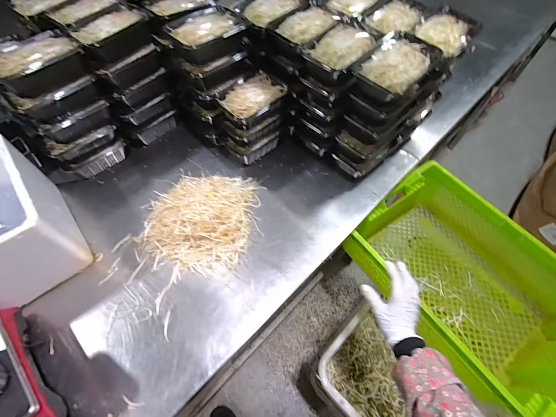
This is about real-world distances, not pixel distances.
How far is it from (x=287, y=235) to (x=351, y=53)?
0.443 m

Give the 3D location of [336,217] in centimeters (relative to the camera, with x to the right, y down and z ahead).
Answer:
(15.8, 2.4, 75.9)

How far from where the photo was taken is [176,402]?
530 mm

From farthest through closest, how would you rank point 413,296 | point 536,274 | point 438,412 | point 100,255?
point 536,274, point 100,255, point 413,296, point 438,412

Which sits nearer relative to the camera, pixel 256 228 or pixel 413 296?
pixel 413 296

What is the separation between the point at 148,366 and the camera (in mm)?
564

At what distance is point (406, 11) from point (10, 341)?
3.636ft

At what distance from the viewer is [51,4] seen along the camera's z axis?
0.732 meters

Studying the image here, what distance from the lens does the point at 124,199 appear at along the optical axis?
0.794 metres

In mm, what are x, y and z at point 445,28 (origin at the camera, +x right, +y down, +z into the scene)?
(388, -417, 651)

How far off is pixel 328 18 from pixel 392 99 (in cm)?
27.4

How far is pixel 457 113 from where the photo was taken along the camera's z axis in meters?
0.999

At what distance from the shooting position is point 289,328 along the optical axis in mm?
1365

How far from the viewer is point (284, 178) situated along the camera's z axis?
815mm

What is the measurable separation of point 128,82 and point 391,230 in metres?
0.919

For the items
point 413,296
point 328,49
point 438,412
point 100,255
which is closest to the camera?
point 438,412

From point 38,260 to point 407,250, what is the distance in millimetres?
1002

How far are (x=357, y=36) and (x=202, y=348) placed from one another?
29.64 inches

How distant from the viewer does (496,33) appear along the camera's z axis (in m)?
1.282

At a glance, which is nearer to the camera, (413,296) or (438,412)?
(438,412)

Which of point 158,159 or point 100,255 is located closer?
point 100,255

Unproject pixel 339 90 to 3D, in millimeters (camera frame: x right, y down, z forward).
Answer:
(141, -270, 643)

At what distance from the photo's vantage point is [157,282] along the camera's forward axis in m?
0.648
